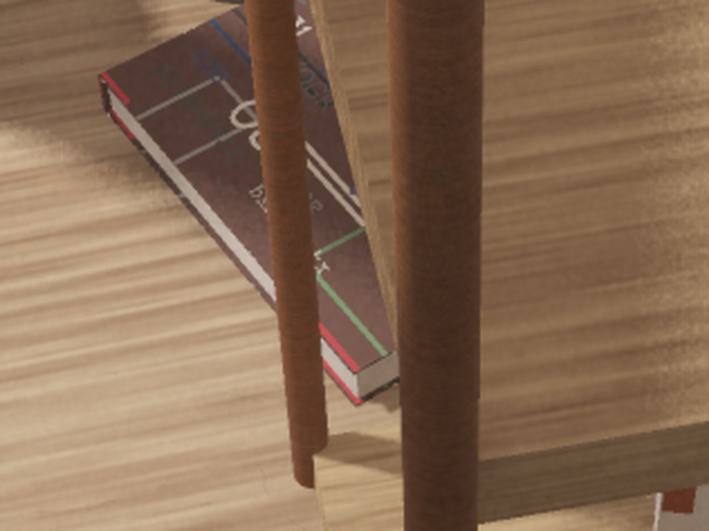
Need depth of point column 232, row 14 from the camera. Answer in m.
The depth at point column 232, row 14 is 0.745 m.
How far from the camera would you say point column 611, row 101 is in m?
From where the picture was taken, point column 611, row 101 is about 0.369 m away.
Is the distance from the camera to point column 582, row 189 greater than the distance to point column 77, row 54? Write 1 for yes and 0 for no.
0
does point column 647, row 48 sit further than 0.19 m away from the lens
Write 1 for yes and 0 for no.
1
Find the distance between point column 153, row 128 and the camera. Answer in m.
Measured from the camera, point column 153, row 128 is 0.714 m away.
